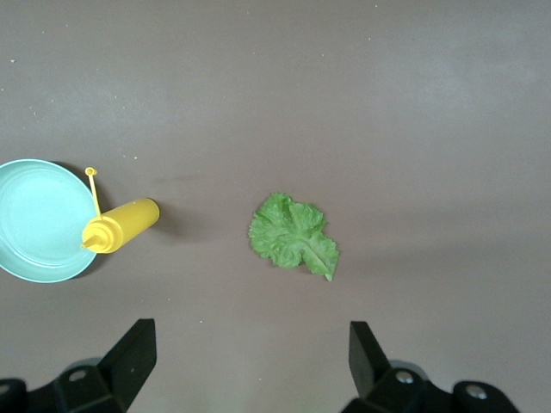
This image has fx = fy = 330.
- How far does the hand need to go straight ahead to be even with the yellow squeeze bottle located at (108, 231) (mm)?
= 231
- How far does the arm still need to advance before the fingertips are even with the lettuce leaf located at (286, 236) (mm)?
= 369
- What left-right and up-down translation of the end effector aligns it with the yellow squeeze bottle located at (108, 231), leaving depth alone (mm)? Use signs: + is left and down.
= [187, -5]
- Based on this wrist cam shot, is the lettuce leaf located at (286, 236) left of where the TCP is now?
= no
